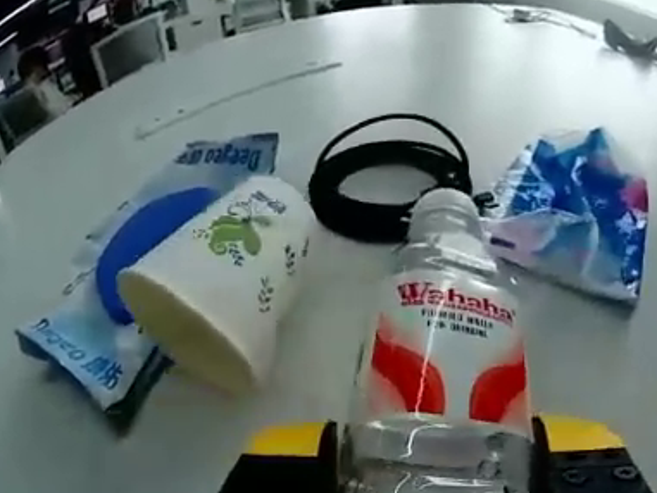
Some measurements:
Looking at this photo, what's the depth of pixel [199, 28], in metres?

2.487 m

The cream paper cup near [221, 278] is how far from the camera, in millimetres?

128 mm

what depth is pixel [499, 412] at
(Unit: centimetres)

8.0 cm

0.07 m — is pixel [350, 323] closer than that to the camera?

No

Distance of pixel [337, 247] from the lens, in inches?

8.2 in

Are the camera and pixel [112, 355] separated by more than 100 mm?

Yes

